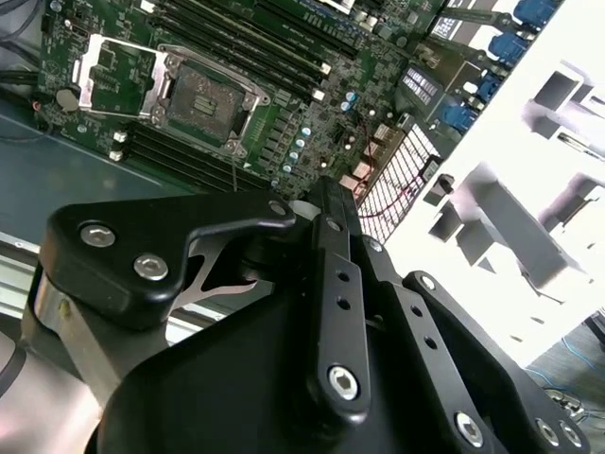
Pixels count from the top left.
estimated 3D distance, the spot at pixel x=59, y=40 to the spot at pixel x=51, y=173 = 11 cm
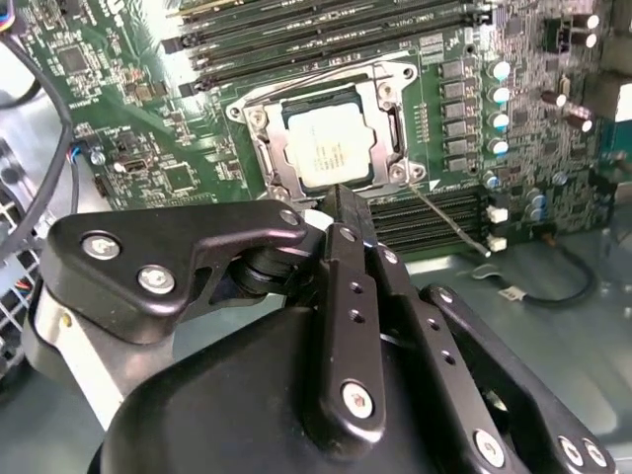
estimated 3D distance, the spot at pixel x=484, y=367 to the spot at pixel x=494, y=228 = 15 cm
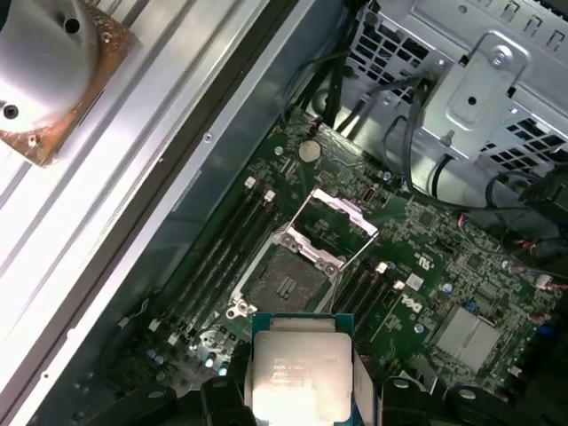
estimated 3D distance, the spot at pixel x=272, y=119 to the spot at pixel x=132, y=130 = 14 cm
